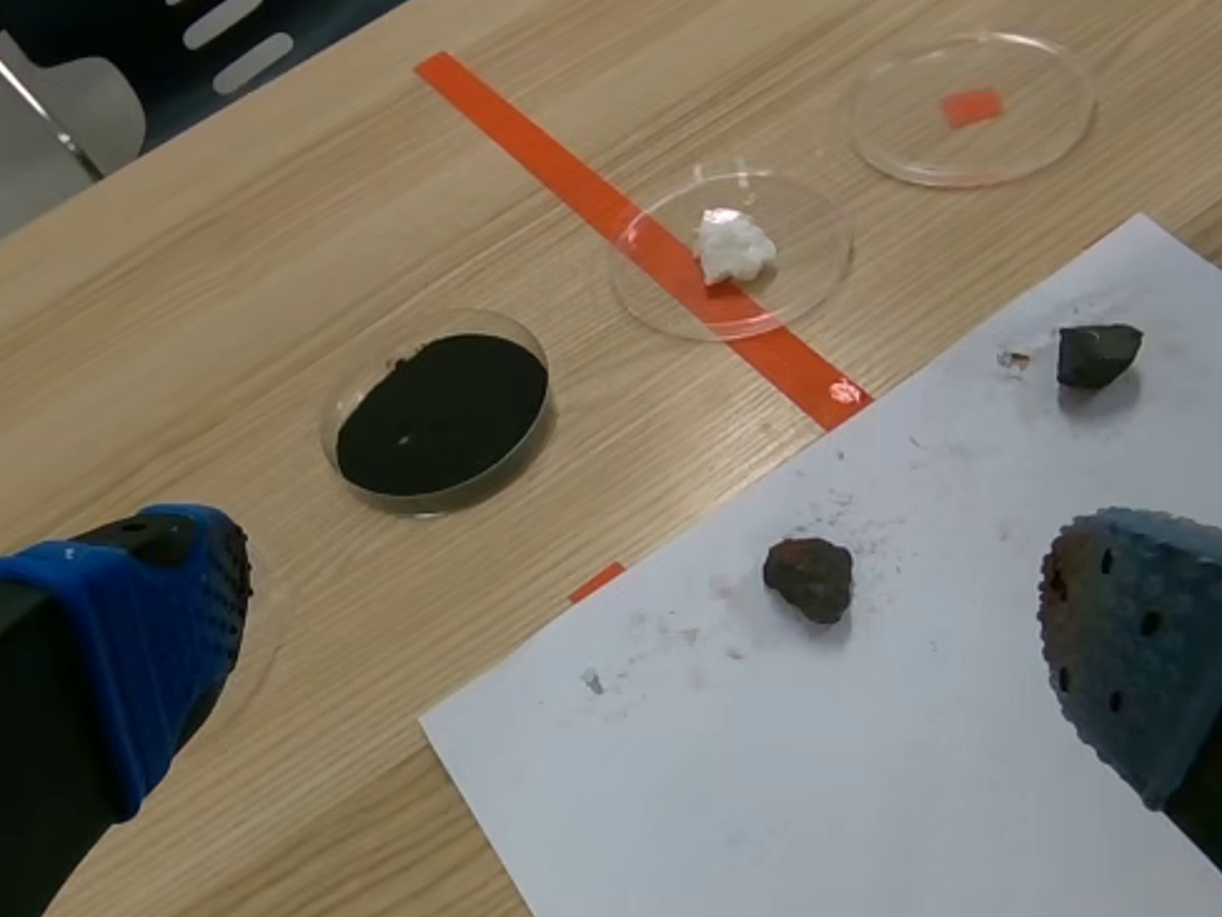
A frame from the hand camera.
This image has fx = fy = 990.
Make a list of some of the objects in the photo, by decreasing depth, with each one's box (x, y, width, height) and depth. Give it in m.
- petri dish: [851, 33, 246, 155], 0.391 m
- petri dish: [611, 163, 240, 178], 0.383 m
- petri dish: [321, 311, 232, 205], 0.368 m
- black powder: [336, 333, 212, 163], 0.366 m
- white crumpled chunk: [694, 208, 82, 78], 0.361 m
- orange tape strip: [416, 53, 455, 378], 0.346 m
- dark brown rock: [1057, 323, 87, 68], 0.297 m
- dark brown rock: [764, 539, 90, 85], 0.280 m

